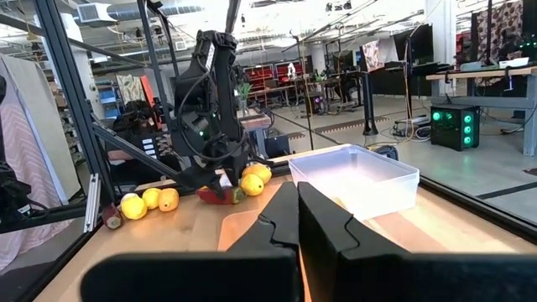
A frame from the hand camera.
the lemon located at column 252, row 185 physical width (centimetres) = 6
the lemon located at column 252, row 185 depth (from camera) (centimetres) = 66
